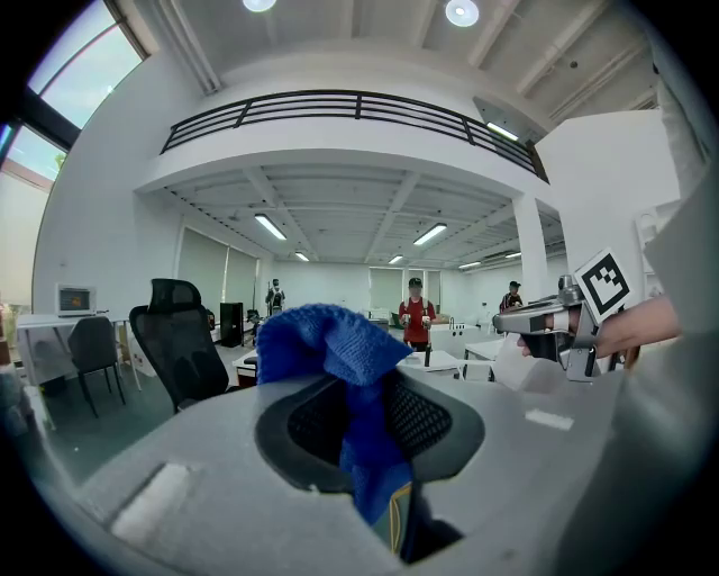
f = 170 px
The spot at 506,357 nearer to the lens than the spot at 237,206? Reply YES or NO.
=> YES.
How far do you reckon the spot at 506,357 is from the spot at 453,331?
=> 308 centimetres.
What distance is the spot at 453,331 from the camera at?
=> 369 centimetres.
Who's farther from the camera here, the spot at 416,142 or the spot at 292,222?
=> The spot at 292,222.
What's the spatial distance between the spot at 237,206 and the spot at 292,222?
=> 109 centimetres.
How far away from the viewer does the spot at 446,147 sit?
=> 135 centimetres.
